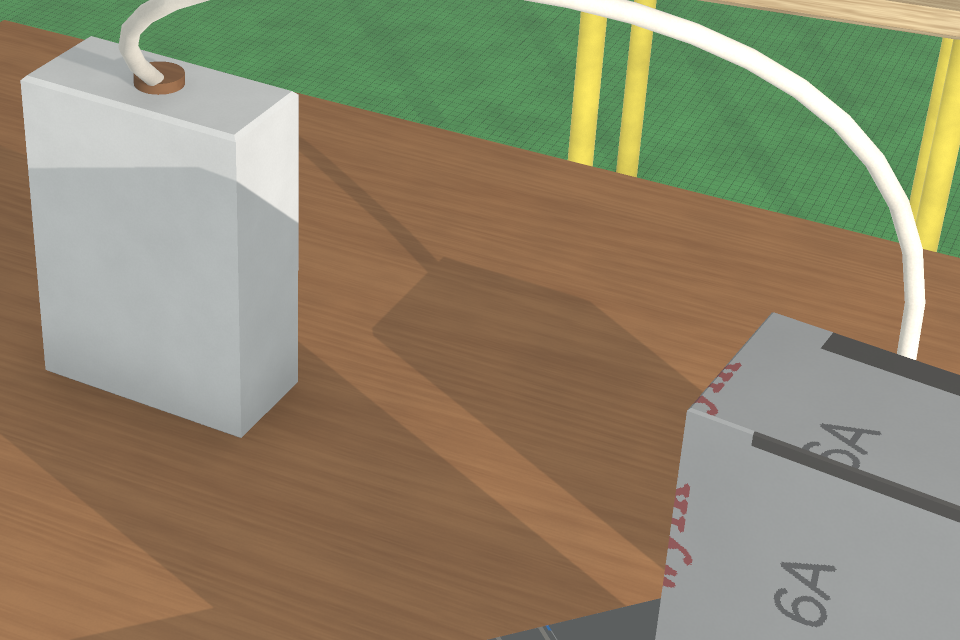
Question: How far is the surface at (107,195) from where the picture was taken in mm? Roughly is fine.
Answer: 819

Question: Camera distance of the surface at (27,102) in mm? Roughly is fine.
Answer: 814

Question: Is the surface at (785,421) nearer to the camera than the surface at (166,292), or the other way round?
Answer: surface at (785,421)

Question: From where this photo was taken, how far away is the surface at (302,289) in mm? Roughly is fine.
Answer: 964

Question: I'm checking: the surface at (213,226) further than 1300 mm from the camera? (yes/no)
Answer: no

Question: Let me know the depth of the surface at (397,485). Use mm. Roughly is fine.
Answer: 836

